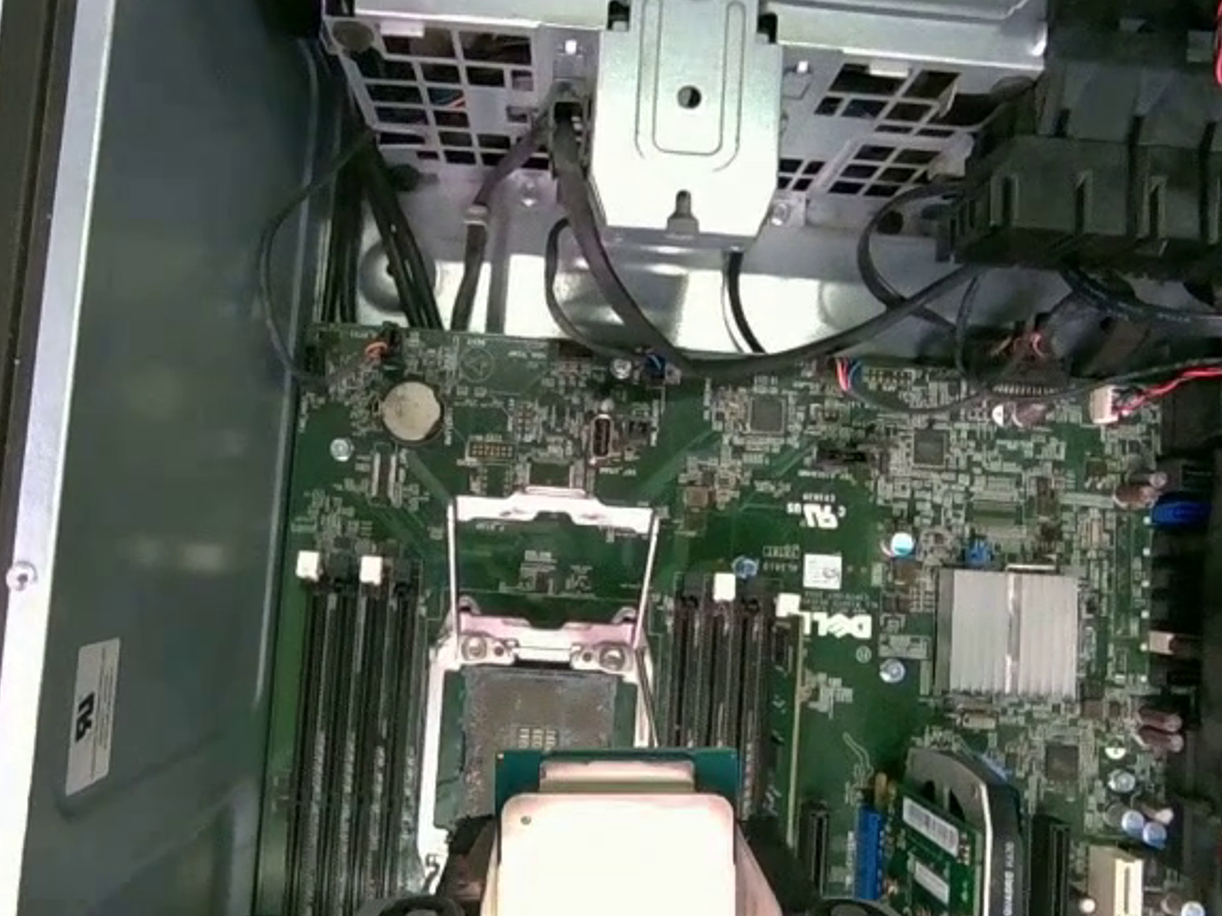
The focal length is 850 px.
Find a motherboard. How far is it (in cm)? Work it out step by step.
Position in the image: (555, 549)
Edges: (277, 628), (1148, 669)
Span in the image = √((1148 - 277)² + (669 - 628)²) = 872 px
True span ≈ 30.2 cm
Depth = focal length · true span / span in the image = 850 · 30.2 / 872 = 29.4 cm
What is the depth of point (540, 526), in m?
0.291
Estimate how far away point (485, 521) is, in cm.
29.0
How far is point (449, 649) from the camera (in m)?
0.285
